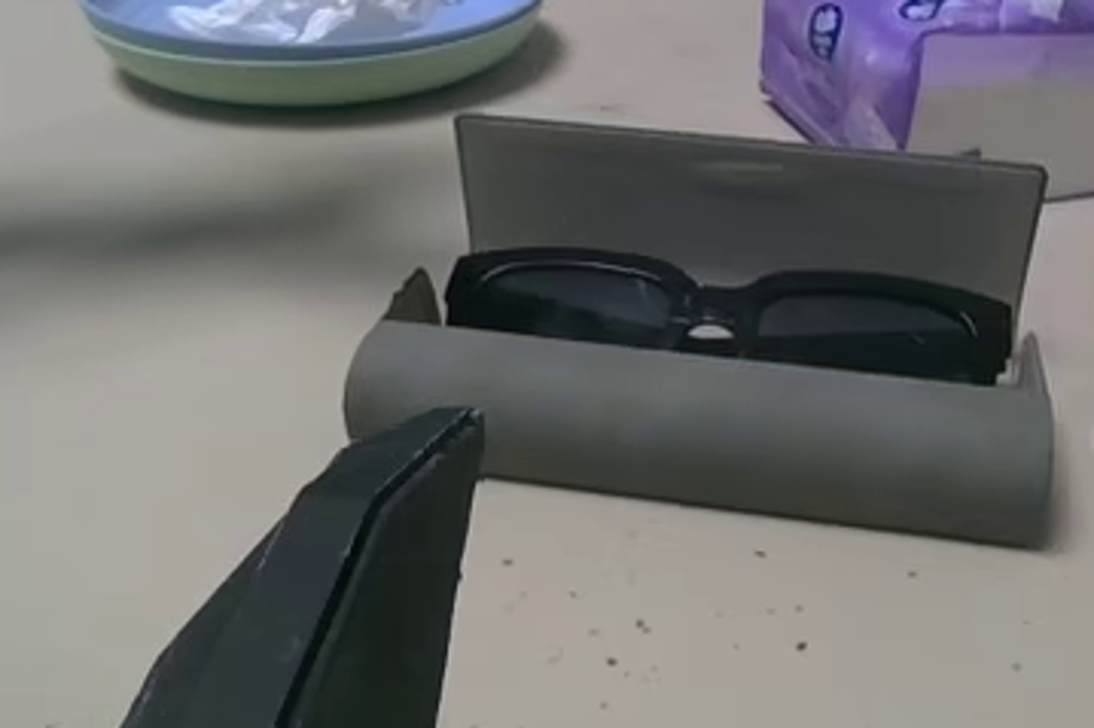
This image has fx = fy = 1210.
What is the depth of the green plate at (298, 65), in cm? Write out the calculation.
True span ≈ 15.0 cm
Endpoints: (128, 75), (509, 54)
Span in pixels = √((509 − 128)² + (75 − 54)²) = 382 px
Distance from the camera = focal length × true span ÷ span in pixels = 1210 × 15.0 ÷ 382 = 47.5 cm
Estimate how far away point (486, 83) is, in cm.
49.9
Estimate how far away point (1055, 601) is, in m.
0.239
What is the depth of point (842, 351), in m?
0.284
